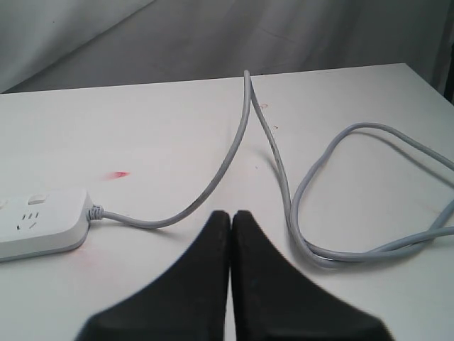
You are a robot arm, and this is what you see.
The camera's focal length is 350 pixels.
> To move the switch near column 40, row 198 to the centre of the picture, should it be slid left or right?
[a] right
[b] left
[a] right
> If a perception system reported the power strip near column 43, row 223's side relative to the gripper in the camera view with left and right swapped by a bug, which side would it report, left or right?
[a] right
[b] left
[a] right
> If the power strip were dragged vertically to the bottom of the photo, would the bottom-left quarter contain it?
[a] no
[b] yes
[b] yes
